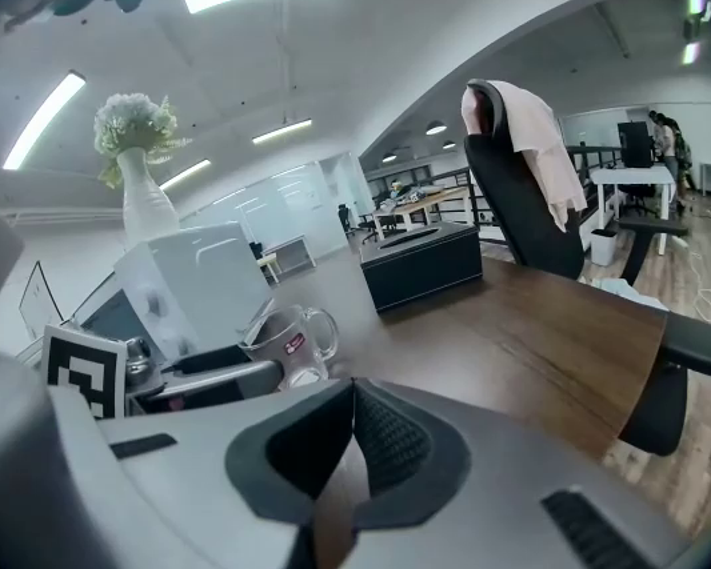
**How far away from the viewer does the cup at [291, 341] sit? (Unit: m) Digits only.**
0.195

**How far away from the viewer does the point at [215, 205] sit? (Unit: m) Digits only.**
4.039

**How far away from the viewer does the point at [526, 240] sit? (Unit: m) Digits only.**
0.335

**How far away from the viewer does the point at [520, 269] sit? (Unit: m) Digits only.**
0.303

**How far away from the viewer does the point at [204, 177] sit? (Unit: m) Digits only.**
3.765

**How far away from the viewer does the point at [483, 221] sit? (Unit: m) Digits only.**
2.664

